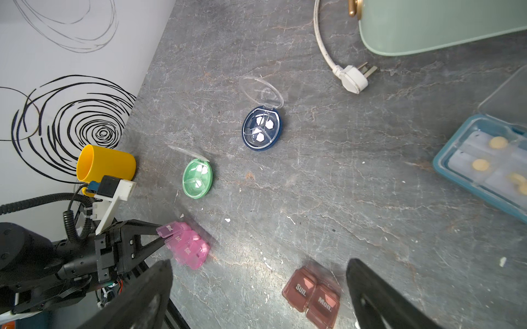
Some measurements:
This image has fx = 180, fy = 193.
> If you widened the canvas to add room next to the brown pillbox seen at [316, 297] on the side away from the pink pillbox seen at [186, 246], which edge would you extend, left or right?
right
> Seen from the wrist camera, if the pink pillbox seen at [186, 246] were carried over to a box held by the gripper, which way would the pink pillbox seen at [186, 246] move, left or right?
right
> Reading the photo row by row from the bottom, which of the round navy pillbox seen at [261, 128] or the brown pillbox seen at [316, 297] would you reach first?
the brown pillbox
